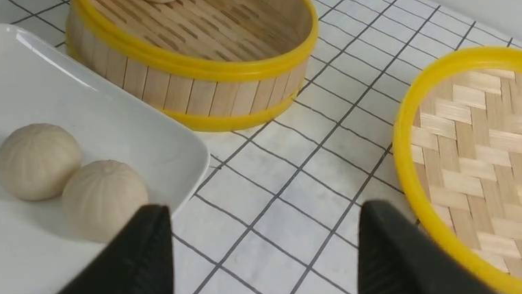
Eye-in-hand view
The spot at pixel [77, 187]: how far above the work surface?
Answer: 3 centimetres
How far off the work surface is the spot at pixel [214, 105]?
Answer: 3 centimetres
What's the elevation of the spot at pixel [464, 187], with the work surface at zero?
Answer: 2 centimetres
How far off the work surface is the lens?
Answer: 32 centimetres
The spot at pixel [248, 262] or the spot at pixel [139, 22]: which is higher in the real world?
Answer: the spot at pixel [139, 22]
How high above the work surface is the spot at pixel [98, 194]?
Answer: 4 centimetres
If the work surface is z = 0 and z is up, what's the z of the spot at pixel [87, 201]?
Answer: 3 centimetres
